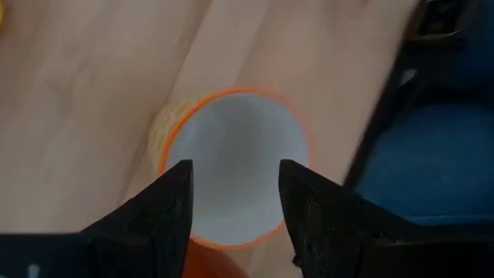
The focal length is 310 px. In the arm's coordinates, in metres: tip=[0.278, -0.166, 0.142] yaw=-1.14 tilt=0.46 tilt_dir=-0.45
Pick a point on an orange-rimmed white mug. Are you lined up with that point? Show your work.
Orange-rimmed white mug: at (235, 130)
Spot straight below the gripper: (199, 154)
Error right in the image ≈ 0.019 m
Error up in the image ≈ 0.011 m
Image right, in the arm's axes = (cos(yaw), sin(yaw)) = (cos(-1.14), sin(-1.14)) = (0.418, -0.909)
Image up, in the arm's axes = (-sin(yaw), cos(yaw)) = (0.909, 0.418)
Move = error right · image right + error up · image up = 0.019 · (0.418, -0.909) + 0.011 · (0.909, 0.418) = (0.018, -0.013) m
New position = tip + move = (0.278, -0.166) + (0.018, -0.013) = (0.296, -0.179) m
Distance to move = √(0.018² + (-0.013)²) = 0.022 m
Lined up (within 0.02 m)? 0.022 ≥ 0.02, so no
